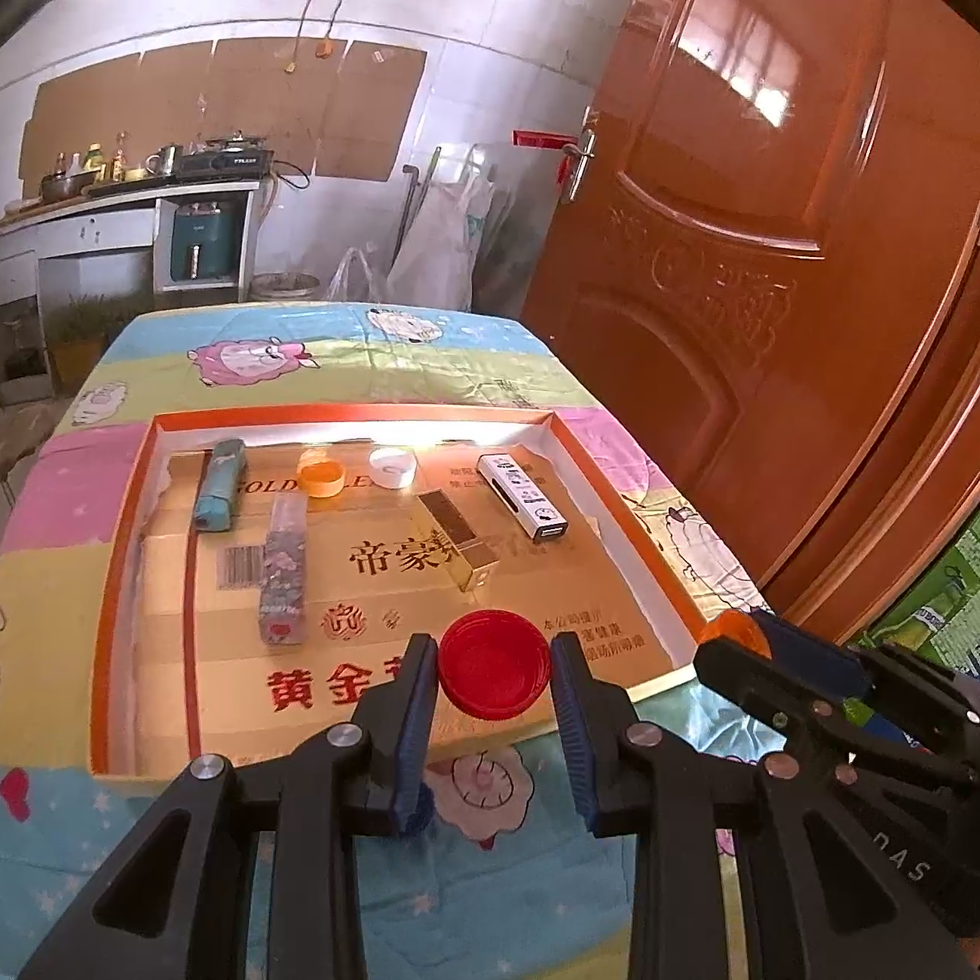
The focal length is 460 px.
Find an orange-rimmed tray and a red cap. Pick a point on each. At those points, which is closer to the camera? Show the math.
Orange-rimmed tray: at (188, 682), depth ≈ 16.3 cm
Red cap: at (494, 658), depth ≈ 12.5 cm
Depths: 12.5 < 16.3
Closer: red cap
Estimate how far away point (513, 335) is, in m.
0.581
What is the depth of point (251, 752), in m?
0.155
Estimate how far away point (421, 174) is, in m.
1.525
